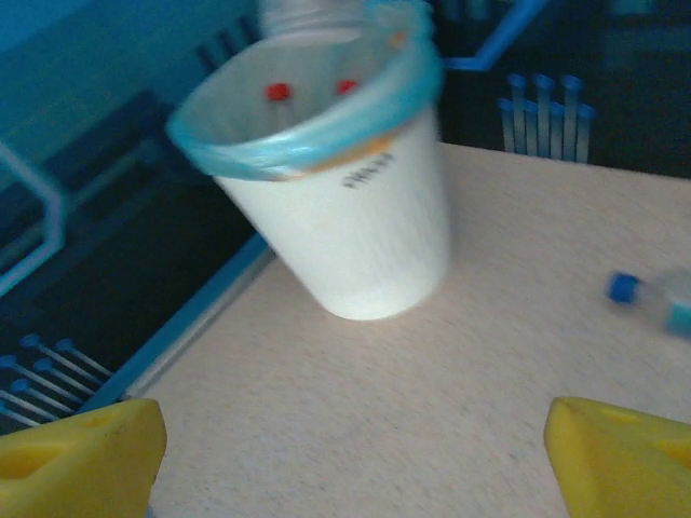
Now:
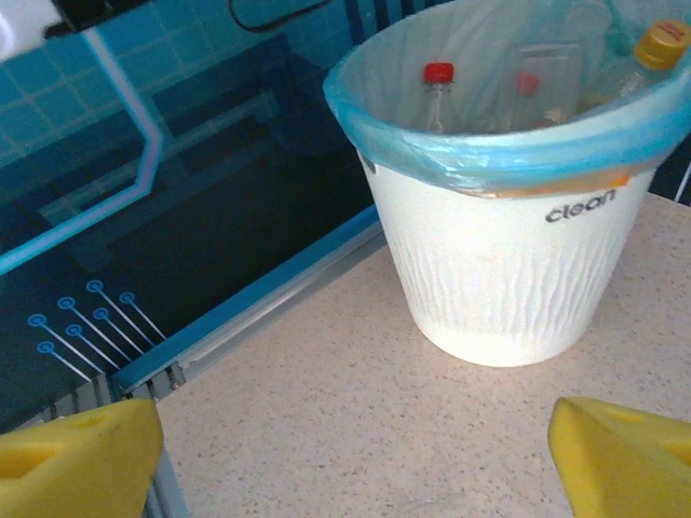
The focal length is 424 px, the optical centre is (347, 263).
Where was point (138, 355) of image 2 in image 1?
[89, 395]
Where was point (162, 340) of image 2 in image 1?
[109, 377]
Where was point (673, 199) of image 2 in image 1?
[507, 150]
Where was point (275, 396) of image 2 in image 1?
[211, 393]
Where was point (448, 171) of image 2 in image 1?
[257, 167]
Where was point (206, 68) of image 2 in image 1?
[85, 131]
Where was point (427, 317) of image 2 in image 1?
[318, 292]
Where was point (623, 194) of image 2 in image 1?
[399, 155]
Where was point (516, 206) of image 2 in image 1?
[317, 181]
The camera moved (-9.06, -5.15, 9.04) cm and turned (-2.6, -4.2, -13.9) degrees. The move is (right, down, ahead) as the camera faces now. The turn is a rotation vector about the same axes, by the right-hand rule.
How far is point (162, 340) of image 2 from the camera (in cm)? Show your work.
Match in image 1: (109, 377)
Lens distortion: small
Without the rotation = (109, 377) rotated by (2.6, 4.2, 13.9) degrees = (133, 299)
Shift in y = 299 − 340 = -41 px
Pixels from centre = 299 − 263 = 36 px
Depth = (focal length × move down − pixels from centre × move ahead) ÷ shift = (424 × (-5.15) − 36 × 9.04) ÷ (-41) = (-2183.6 − 325.44) ÷ (-41) = -2509.04 ÷ (-41) = 61.2 cm
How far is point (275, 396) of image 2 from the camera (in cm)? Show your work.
Match in image 1: (211, 393)
Lens distortion: small
Without the rotation = (211, 393) rotated by (2.6, 4.2, 13.9) degrees = (222, 338)
Shift in y = 338 − 396 = -58 px
Pixels from centre = 338 − 263 = 75 px
Depth = (focal length × move down − pixels from centre × move ahead) ÷ shift = (424 × (-5.15) − 75 × 9.04) ÷ (-58) = (-2183.6 − 678) ÷ (-58) = -2861.6 ÷ (-58) = 49.3 cm
